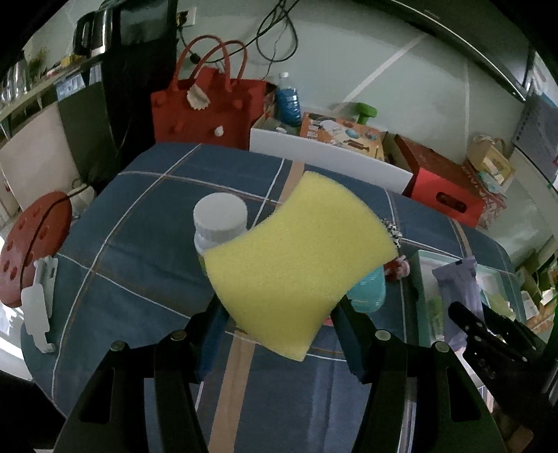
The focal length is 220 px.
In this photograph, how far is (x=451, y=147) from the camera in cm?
59.1

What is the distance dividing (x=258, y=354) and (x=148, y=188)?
330 millimetres

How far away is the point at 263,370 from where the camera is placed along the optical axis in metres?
0.196

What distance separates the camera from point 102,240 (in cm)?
25.2

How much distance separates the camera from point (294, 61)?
529 millimetres

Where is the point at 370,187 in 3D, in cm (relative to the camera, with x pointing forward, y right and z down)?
(43.0, 20.2, -11.3)

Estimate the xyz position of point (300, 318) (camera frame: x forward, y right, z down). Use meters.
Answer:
(0.100, 0.011, 0.039)

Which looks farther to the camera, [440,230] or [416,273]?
[440,230]

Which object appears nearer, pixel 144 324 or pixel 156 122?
pixel 144 324

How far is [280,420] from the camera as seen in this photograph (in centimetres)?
16.2

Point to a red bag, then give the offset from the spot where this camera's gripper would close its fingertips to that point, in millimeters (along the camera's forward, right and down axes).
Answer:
(209, 108), offset (309, -168, -358)

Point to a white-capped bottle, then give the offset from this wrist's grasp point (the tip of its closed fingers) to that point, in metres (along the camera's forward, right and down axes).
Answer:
(220,223), offset (0.055, -0.051, -0.049)

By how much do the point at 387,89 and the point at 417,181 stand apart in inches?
13.87

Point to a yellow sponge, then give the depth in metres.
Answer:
(300, 265), 0.107 metres

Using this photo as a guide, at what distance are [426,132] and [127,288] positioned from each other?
0.961 m

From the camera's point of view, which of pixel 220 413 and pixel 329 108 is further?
pixel 329 108

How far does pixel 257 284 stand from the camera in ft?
0.341

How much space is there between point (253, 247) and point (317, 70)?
0.728m

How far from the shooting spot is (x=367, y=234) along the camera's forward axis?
0.374 feet

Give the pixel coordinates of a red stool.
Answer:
(31, 247)

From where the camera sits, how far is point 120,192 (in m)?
0.320
